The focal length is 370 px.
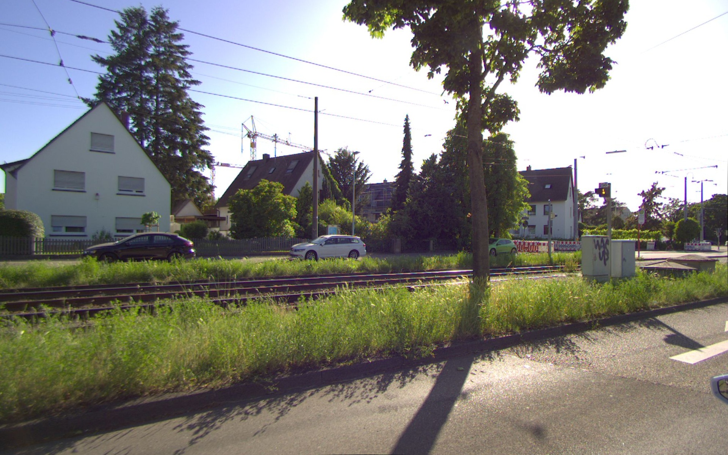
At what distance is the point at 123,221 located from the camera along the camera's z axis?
25813 millimetres

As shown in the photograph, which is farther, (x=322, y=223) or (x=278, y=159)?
(x=278, y=159)

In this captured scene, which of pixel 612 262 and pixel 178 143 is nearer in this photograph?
pixel 612 262

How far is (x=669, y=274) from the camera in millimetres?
10206

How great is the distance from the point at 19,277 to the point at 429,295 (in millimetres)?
10651

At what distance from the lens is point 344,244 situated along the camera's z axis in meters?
22.5

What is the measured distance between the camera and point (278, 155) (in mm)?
42586

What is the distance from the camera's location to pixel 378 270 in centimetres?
1458

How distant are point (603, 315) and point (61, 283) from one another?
490 inches

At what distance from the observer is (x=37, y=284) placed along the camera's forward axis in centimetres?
944

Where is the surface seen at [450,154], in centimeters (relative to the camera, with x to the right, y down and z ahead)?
(826, -711, 3674)

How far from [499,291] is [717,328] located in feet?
10.7

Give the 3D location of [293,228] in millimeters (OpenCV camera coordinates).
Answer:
(-5949, -129, 30422)

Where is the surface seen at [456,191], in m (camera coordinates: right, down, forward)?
(8.46, -3.50, 35.14)

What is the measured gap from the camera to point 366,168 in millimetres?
49405

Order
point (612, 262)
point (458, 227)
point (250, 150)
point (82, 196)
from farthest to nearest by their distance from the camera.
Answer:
1. point (250, 150)
2. point (458, 227)
3. point (82, 196)
4. point (612, 262)

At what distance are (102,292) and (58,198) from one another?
20.0 metres

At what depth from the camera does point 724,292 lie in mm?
9423

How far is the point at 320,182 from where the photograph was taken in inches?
1606

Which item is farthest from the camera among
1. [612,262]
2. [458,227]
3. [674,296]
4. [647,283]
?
[458,227]

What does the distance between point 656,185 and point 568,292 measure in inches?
2750

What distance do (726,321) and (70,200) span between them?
101 ft

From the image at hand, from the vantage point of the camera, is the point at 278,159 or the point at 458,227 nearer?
the point at 458,227
